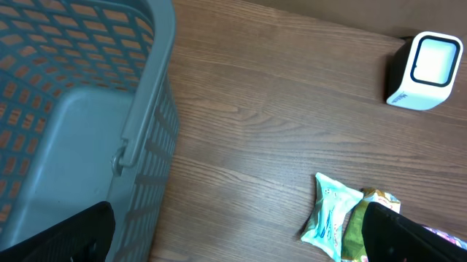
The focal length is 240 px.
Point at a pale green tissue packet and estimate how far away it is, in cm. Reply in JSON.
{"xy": [338, 197], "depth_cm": 40.5}
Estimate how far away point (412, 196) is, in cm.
43.8
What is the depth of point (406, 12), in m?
0.46
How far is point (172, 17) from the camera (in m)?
0.20
